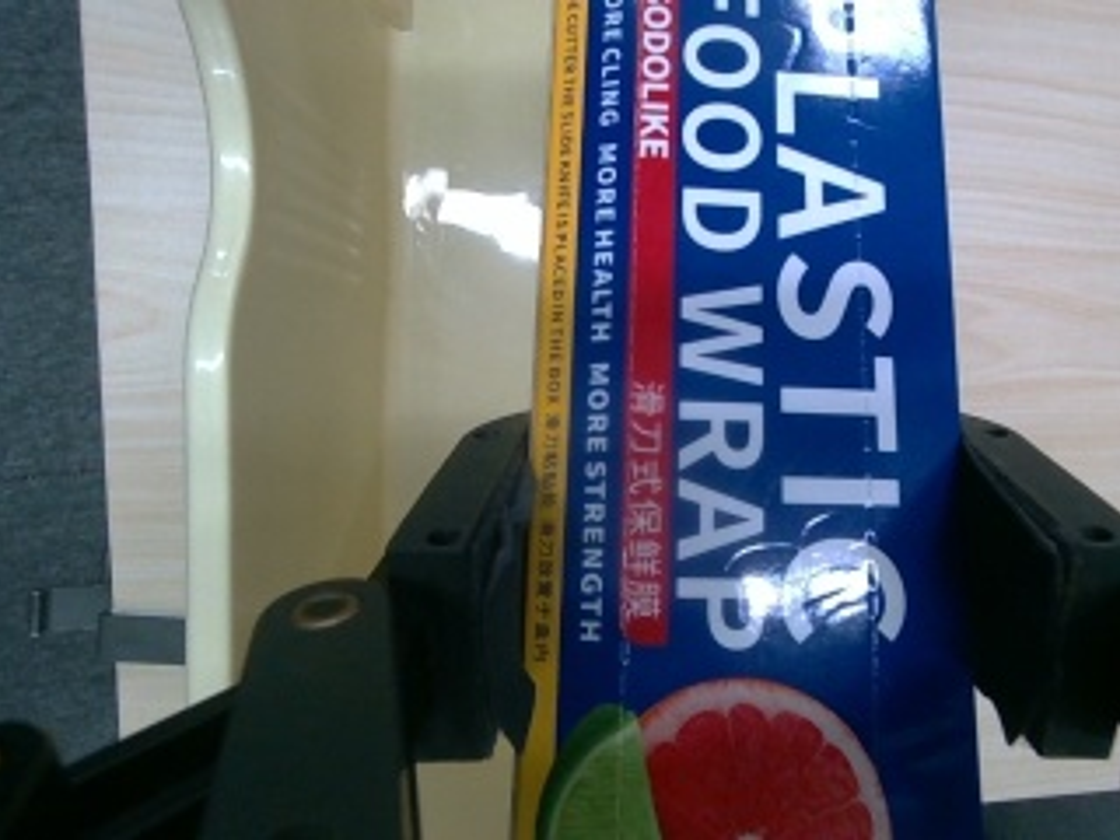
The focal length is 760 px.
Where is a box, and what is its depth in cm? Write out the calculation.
Pixel: (743, 645)
Opposite edges: (533, 420), (957, 420)
Size in pixels = 957 - 533 = 424 px
Actual size ~ 5.2 cm
Distance from the camera = focal length * actual size / size in pixels = 760 * 5.2 / 424 = 9.3 cm
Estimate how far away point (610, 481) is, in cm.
8.9
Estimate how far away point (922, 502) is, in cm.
9.2
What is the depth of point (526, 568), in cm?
8.7
